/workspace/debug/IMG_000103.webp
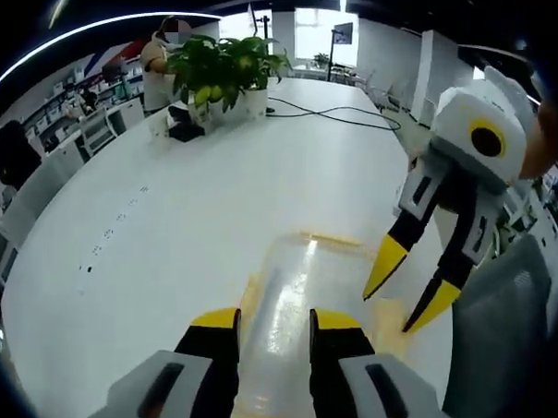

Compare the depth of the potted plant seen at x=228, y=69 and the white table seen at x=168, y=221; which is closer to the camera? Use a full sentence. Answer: In this photo, of the potted plant seen at x=228, y=69 and the white table seen at x=168, y=221, the one closer to the camera is the white table.
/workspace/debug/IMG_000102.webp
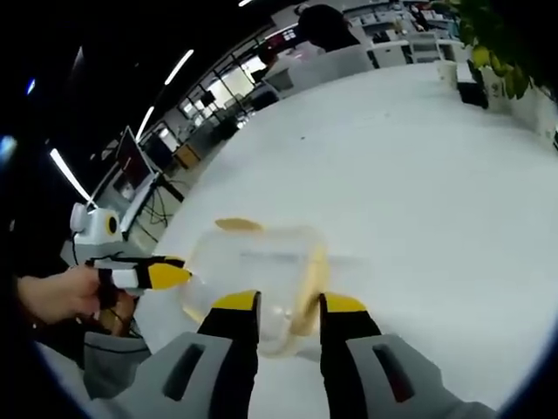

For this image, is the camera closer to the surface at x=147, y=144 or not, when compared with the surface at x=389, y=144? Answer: No
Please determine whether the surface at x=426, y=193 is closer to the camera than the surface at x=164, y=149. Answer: Yes
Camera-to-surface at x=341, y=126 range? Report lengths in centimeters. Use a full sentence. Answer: Along the camera's viewing axis, the surface at x=341, y=126 is 36.6 cm out.
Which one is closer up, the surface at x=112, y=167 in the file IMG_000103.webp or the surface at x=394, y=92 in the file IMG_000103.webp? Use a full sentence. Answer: Comparing the surface at x=112, y=167 in the file IMG_000103.webp and the surface at x=394, y=92 in the file IMG_000103.webp, the smaller distance from the camera belongs to the surface at x=112, y=167 in the file IMG_000103.webp.
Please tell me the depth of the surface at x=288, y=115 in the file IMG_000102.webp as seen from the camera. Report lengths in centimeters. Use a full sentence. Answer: The depth of the surface at x=288, y=115 in the file IMG_000102.webp is 61.6 cm.
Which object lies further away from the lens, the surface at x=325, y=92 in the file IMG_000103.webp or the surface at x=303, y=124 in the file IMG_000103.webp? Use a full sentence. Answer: For the surface at x=325, y=92 in the file IMG_000103.webp versus the surface at x=303, y=124 in the file IMG_000103.webp, the deeper object is the surface at x=325, y=92 in the file IMG_000103.webp.
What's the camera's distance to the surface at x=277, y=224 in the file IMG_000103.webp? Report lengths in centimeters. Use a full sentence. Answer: The depth of the surface at x=277, y=224 in the file IMG_000103.webp is 28.9 cm.
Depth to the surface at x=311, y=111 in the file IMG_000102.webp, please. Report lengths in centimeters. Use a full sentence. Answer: The surface at x=311, y=111 in the file IMG_000102.webp is at a depth of 53.0 cm.
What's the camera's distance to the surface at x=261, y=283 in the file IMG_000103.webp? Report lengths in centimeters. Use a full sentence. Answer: Seen from the camera, the surface at x=261, y=283 in the file IMG_000103.webp lies at a depth of 22.3 cm.
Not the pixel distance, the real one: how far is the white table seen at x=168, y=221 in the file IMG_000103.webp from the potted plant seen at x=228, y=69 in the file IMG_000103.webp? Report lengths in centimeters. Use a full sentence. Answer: distance from the white table seen at x=168, y=221 in the file IMG_000103.webp to the potted plant seen at x=228, y=69 in the file IMG_000103.webp is roughly 44.2 cm
